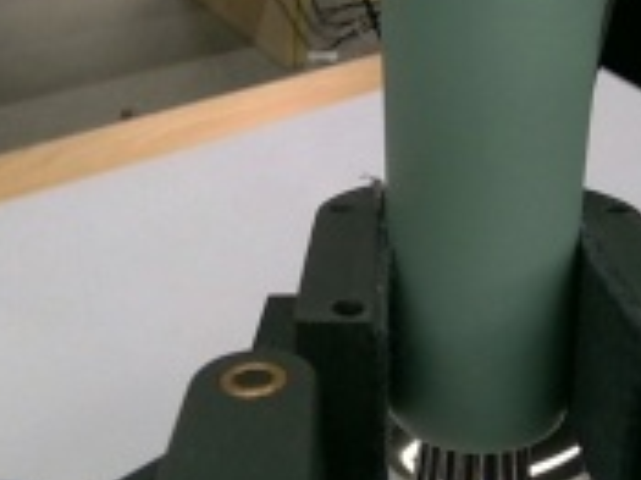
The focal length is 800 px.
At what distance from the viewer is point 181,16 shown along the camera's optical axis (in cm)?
206.7

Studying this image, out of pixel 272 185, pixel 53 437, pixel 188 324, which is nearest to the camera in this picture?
pixel 53 437

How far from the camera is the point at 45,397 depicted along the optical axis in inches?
14.47

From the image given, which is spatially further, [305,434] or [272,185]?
[272,185]

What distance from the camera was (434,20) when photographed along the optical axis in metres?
0.08

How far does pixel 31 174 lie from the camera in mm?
517

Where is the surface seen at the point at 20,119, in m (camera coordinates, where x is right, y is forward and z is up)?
(-0.607, 1.666, 0.248)

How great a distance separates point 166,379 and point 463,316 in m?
0.31

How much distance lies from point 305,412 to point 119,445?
0.994ft

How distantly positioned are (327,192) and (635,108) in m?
0.27

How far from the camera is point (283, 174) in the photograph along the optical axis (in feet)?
1.66

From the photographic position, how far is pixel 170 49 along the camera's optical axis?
1927mm

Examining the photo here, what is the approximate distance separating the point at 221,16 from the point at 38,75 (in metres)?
0.50

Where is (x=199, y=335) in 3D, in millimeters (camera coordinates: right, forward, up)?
(-58, 398, -46)

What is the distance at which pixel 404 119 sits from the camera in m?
0.09

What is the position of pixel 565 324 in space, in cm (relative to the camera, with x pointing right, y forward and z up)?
(2.9, 9.3, -1.0)

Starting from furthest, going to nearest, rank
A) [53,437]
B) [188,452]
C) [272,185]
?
[272,185] > [53,437] > [188,452]

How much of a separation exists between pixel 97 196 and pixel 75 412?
156 millimetres

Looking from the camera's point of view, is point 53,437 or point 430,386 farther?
point 53,437

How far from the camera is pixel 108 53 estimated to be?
189.8cm

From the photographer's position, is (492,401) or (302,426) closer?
(302,426)

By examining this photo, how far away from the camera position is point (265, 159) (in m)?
0.52
